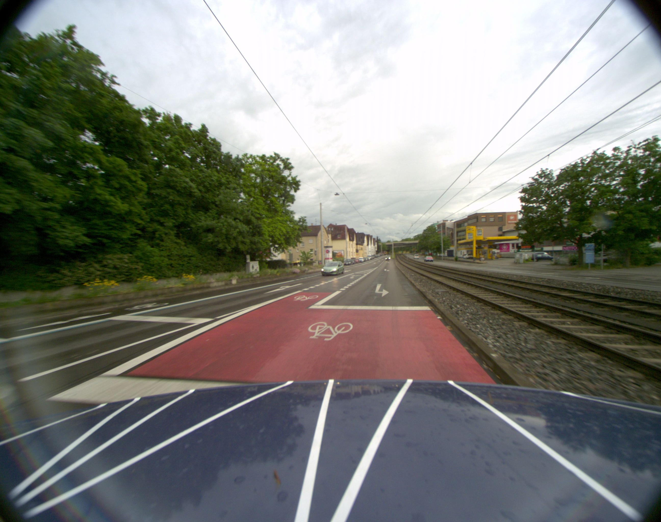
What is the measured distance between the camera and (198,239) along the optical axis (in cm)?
1927

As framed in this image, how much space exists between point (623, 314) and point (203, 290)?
17196 mm

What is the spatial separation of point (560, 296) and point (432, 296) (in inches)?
209

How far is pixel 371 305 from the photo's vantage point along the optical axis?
826 centimetres

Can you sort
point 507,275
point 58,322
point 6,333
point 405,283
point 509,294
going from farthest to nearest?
point 507,275, point 405,283, point 509,294, point 58,322, point 6,333

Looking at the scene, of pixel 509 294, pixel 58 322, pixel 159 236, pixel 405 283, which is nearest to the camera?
pixel 58 322

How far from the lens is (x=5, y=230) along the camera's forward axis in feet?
25.5

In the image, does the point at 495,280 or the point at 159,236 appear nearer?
the point at 159,236

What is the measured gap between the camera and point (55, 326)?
6.85 m

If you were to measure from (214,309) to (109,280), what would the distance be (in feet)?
26.5

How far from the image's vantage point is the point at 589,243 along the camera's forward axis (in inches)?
915

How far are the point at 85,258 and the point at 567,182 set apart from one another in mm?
42579

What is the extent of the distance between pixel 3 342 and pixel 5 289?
20.2 ft

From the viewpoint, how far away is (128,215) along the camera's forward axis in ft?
41.6

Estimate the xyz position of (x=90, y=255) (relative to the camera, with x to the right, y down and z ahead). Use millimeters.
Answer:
(-13147, -440, 12634)

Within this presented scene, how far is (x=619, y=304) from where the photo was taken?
26.8 ft

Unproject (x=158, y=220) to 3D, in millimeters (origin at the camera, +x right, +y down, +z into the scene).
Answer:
(-11299, -2824, 15151)

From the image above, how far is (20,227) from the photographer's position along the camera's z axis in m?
8.02

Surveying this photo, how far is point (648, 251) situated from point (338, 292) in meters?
39.6

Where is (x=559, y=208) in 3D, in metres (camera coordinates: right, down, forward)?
(25.66, -6.19, 26.20)

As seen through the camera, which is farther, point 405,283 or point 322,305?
point 405,283

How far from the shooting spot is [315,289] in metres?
13.6

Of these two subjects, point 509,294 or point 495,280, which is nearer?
point 509,294
